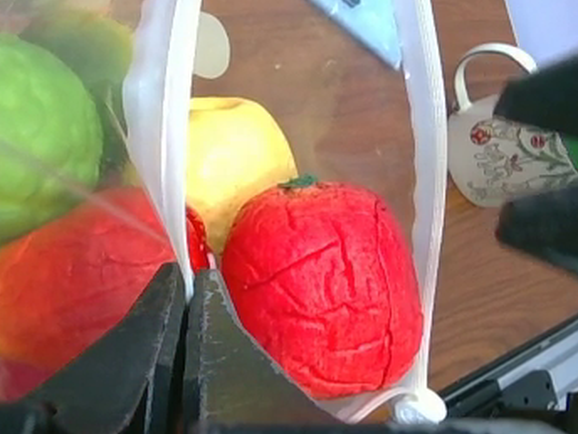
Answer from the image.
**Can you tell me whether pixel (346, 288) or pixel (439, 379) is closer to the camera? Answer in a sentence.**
Pixel (346, 288) is closer to the camera.

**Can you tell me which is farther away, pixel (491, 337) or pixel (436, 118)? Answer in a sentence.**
I'd go with pixel (491, 337).

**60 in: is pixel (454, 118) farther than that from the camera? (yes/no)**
no

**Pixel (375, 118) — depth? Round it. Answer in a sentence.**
Pixel (375, 118) sits about 22 in away.

